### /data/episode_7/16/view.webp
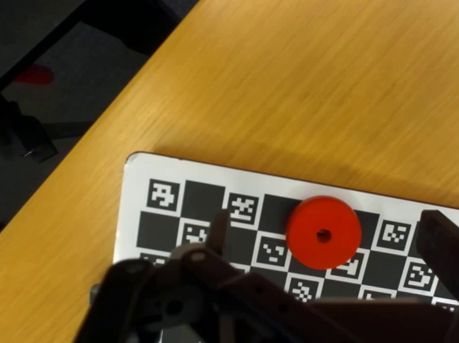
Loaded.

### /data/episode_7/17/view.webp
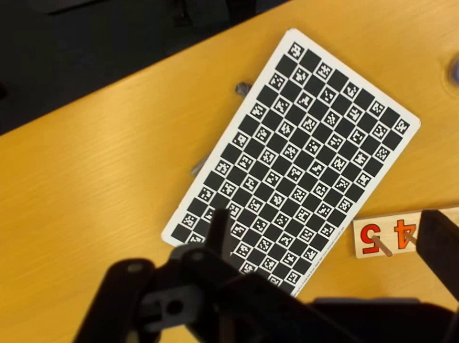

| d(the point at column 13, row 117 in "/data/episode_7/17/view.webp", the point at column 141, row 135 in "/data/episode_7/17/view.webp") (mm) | 1282 |
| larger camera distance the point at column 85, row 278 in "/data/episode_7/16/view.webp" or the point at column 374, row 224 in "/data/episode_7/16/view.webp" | point at column 85, row 278 in "/data/episode_7/16/view.webp" |
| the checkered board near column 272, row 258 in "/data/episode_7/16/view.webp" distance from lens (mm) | 182 |
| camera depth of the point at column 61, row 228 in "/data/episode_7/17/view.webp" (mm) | 480 |
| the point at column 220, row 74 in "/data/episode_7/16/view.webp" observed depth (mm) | 183 |
